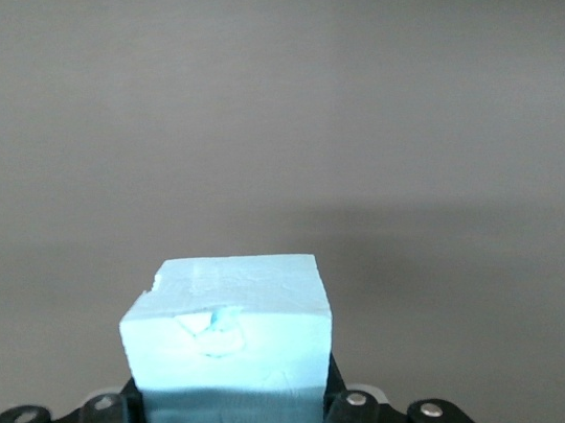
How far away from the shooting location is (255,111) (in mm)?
399

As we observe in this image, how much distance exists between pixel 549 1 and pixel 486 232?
22.0cm

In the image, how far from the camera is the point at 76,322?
447mm

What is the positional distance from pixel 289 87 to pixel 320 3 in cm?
7.8

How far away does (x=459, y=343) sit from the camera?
0.455 meters

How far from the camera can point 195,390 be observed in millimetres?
116

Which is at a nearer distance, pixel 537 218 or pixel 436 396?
pixel 537 218

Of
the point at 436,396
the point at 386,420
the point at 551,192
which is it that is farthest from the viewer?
the point at 436,396

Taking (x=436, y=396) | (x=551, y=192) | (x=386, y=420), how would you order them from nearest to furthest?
1. (x=386, y=420)
2. (x=551, y=192)
3. (x=436, y=396)

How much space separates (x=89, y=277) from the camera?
17.12 inches

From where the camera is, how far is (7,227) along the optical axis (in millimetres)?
422

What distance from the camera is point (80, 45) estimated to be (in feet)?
1.258

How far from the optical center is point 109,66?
0.388 m

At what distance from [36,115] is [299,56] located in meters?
0.267

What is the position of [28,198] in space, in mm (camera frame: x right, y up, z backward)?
(-267, 13, -415)

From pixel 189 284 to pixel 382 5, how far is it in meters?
0.348

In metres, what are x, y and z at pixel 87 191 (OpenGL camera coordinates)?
(-0.203, 0.021, -0.414)

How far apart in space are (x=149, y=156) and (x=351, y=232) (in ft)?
0.725

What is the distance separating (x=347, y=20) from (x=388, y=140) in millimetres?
118

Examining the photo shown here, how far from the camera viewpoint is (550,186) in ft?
1.376

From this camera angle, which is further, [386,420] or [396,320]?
[396,320]

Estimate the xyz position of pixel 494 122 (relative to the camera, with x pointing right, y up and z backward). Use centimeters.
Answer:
(20.7, 8.7, -40.5)
